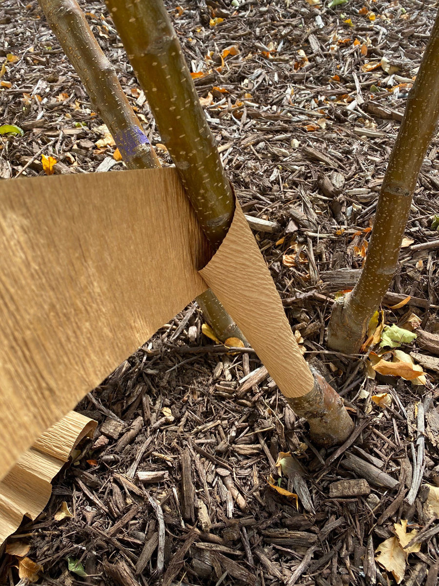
The segment joining the leaf fragment at [398, 369] and the green leaf on mulch at [395, 336] has a length of 39 millimeters.
